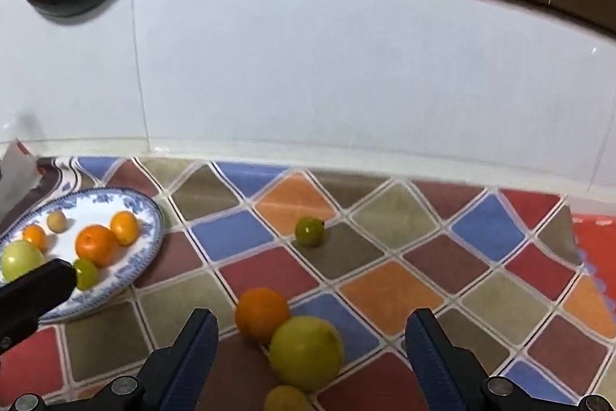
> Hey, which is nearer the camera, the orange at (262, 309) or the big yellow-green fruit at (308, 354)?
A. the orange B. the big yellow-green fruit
B
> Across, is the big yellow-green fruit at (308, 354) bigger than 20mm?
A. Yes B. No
A
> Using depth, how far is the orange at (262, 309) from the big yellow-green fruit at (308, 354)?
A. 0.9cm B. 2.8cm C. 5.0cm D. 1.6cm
C
